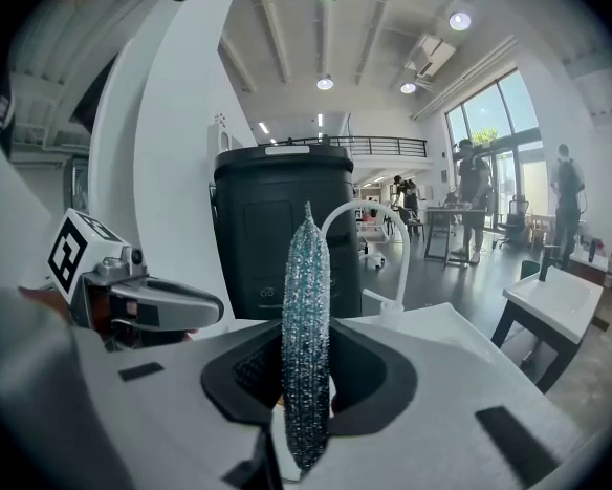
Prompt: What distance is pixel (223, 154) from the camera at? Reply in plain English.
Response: 0.40 m from the camera.

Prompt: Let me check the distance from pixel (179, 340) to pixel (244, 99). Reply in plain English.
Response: Estimated: 6.64 m.

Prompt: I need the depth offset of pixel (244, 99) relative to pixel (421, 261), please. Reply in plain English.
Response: 1.81 m behind.

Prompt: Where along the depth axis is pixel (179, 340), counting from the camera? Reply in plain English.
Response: 0.14 m or so.

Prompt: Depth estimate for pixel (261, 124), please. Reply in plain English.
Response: Depth: 4.64 m.

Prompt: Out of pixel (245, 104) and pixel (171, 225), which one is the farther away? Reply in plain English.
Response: Looks like pixel (245, 104).

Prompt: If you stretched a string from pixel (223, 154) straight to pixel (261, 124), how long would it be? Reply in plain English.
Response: The distance is about 5.98 m.

